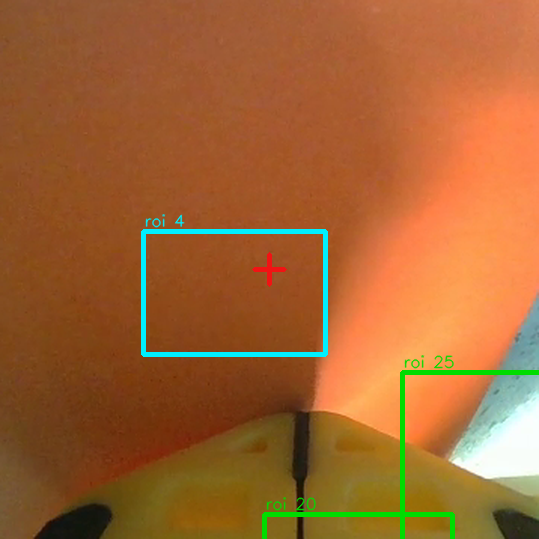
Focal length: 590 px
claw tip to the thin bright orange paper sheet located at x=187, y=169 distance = 57 mm
